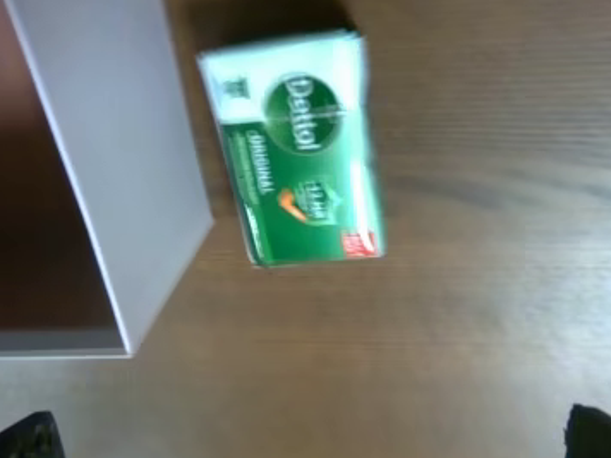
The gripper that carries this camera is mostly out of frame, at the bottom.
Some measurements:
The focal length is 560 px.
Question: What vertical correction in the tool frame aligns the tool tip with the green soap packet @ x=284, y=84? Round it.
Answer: 4 cm up in the wrist view.

